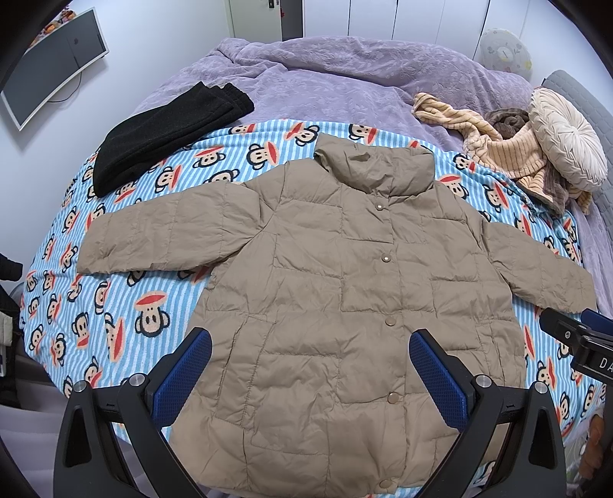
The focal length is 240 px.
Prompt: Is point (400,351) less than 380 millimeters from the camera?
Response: Yes

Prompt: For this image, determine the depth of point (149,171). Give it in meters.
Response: Around 0.456 meters

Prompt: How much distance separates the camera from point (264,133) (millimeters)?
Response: Around 486 millimeters

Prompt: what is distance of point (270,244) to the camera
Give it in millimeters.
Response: Around 358 millimeters

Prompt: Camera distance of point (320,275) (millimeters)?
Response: Around 340 millimeters

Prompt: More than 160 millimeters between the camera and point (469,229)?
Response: Yes

